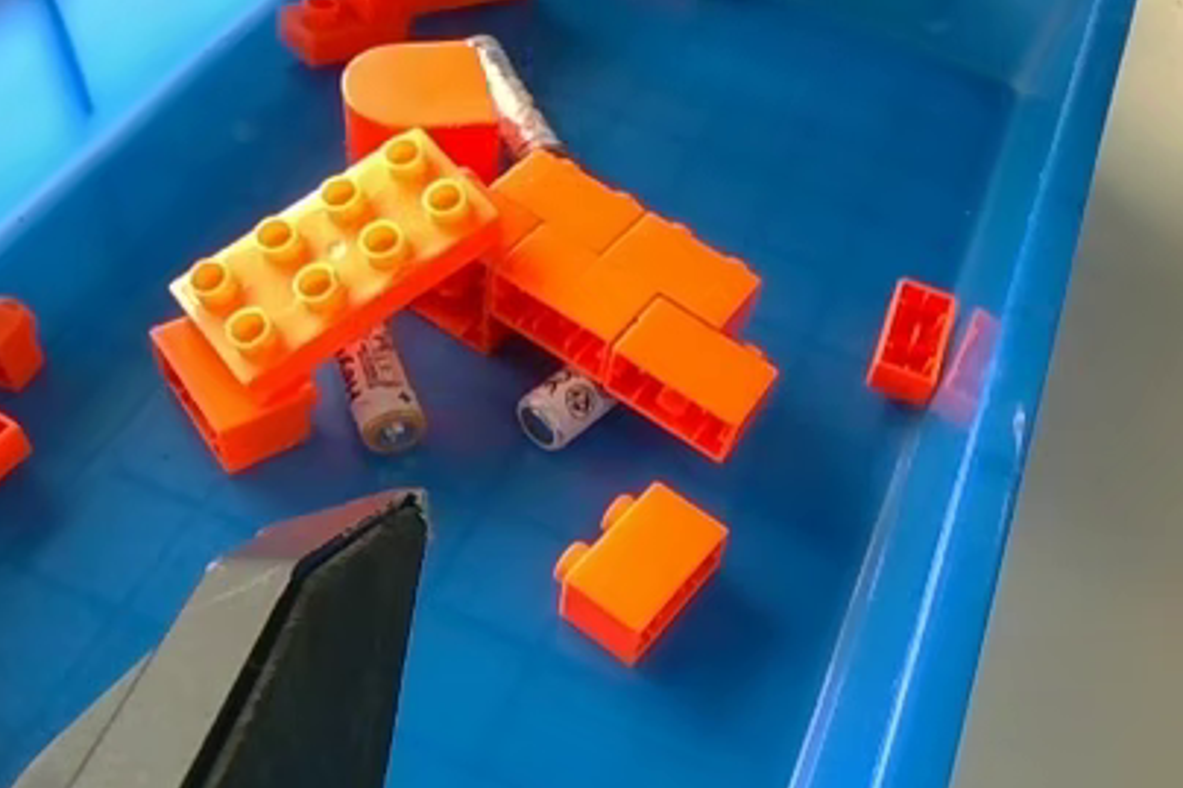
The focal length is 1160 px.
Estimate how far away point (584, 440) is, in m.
0.244
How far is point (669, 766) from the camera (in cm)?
20.8
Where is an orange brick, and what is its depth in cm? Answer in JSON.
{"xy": [657, 549], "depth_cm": 21.5}
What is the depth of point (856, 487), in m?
0.251
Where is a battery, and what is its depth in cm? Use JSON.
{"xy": [560, 408], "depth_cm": 23.6}
